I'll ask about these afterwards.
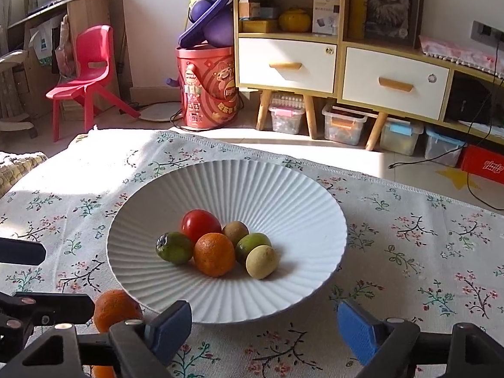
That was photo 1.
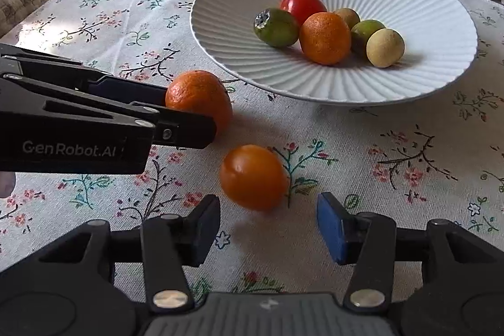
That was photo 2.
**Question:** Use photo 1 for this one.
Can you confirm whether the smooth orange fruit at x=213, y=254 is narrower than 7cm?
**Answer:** Yes

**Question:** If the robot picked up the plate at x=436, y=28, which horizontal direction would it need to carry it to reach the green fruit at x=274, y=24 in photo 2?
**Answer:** Left

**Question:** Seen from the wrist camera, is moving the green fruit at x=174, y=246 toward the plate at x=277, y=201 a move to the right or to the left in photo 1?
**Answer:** Right

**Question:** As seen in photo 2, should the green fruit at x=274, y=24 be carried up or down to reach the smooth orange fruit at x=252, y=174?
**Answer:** Down

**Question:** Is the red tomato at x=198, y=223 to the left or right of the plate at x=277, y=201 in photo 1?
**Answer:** Left

